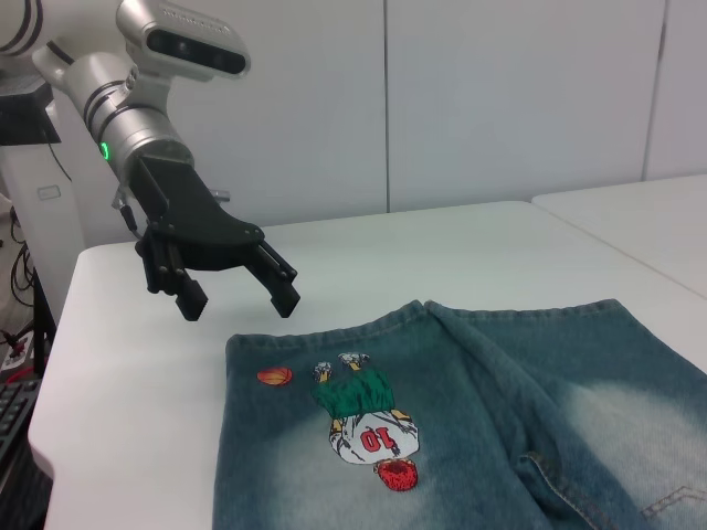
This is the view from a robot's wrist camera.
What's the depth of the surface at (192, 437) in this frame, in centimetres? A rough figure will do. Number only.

46

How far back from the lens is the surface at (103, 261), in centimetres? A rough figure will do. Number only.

77

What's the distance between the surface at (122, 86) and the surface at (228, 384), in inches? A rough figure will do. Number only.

9

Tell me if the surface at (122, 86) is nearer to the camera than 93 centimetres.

yes

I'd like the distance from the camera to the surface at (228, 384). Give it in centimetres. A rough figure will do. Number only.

51

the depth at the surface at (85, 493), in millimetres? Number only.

413

